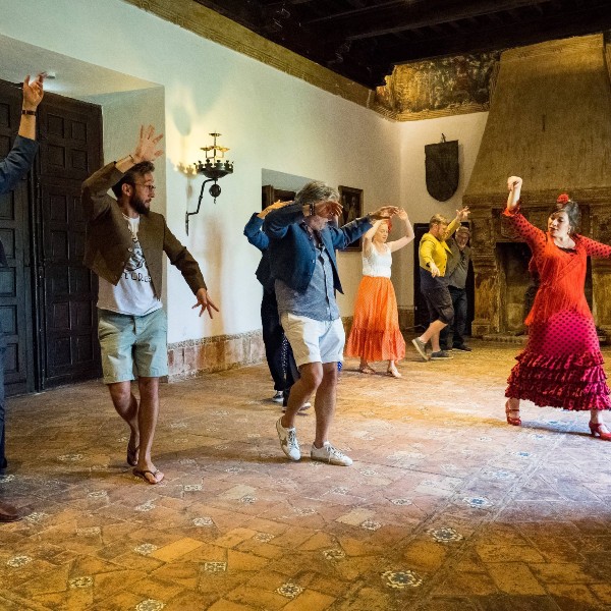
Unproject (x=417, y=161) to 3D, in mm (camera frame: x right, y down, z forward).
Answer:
(2010, -2597, 11727)

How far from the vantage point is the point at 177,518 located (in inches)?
118

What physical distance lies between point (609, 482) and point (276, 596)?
2.10 m

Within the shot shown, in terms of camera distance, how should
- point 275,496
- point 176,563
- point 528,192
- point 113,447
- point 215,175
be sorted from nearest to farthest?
1. point 176,563
2. point 275,496
3. point 113,447
4. point 215,175
5. point 528,192

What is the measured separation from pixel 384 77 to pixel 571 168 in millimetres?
3385

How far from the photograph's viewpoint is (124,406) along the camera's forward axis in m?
3.56

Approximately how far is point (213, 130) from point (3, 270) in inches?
106

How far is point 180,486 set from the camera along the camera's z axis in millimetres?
3469

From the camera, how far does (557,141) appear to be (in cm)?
1007

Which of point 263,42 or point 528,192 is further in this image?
point 528,192

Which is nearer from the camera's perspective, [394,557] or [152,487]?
[394,557]

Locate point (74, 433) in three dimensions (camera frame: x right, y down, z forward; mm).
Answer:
(-1652, 915, 4660)

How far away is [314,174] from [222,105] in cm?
213

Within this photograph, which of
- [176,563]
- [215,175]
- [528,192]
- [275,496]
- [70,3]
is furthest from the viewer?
[528,192]

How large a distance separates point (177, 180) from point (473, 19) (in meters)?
5.41

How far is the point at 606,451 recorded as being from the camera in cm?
410

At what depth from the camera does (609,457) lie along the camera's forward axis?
156 inches

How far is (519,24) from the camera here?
934 centimetres

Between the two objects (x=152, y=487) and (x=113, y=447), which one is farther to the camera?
(x=113, y=447)

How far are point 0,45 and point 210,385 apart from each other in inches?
140

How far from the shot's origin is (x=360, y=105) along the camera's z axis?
34.6 feet

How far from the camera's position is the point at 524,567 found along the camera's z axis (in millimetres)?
2469

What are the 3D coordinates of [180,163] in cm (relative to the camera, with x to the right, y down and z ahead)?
(-132, -151, 689)
